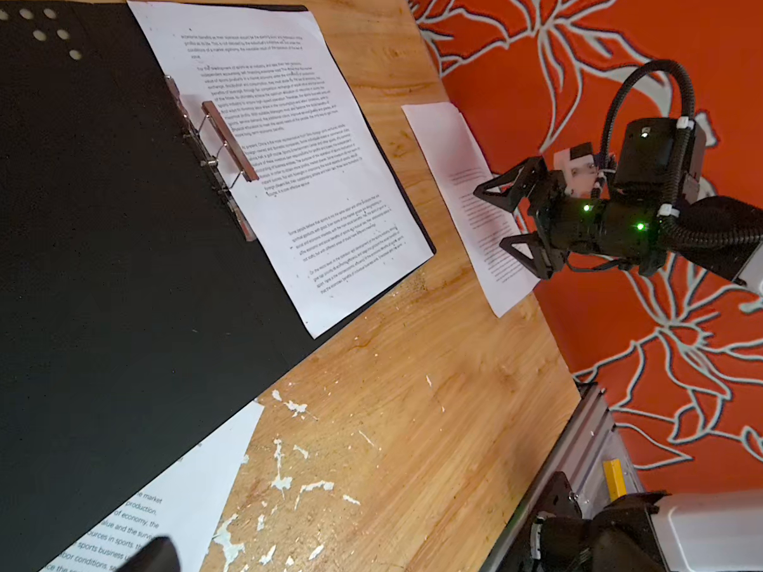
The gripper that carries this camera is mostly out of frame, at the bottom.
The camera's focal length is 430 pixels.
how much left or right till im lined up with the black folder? 21.0 cm left
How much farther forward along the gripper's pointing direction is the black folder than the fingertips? 17.0 cm
